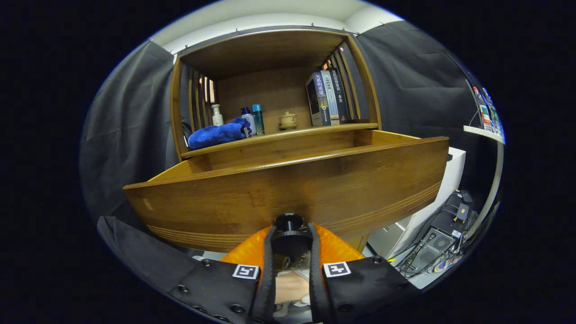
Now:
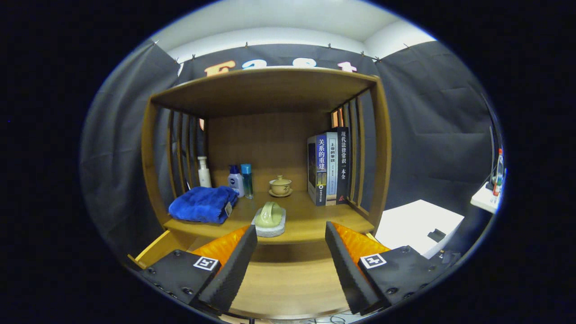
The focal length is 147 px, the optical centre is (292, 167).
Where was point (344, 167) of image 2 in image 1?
[339, 93]
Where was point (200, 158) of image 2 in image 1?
[213, 106]
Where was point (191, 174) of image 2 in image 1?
[206, 120]
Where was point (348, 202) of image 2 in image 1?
[349, 120]
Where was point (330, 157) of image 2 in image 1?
[326, 86]
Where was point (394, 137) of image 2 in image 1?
[383, 93]
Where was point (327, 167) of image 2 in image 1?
[326, 93]
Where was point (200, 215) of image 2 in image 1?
[223, 131]
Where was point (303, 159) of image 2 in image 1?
[304, 100]
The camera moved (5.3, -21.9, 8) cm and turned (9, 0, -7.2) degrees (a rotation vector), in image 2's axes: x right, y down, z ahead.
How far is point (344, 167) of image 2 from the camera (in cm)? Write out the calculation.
Same point in image 1: (339, 93)
Lens distortion: too large to triangulate
Depth ≈ 44.2 cm
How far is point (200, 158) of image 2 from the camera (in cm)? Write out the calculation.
Same point in image 1: (213, 106)
Lens distortion: too large to triangulate
Depth ≈ 49.1 cm
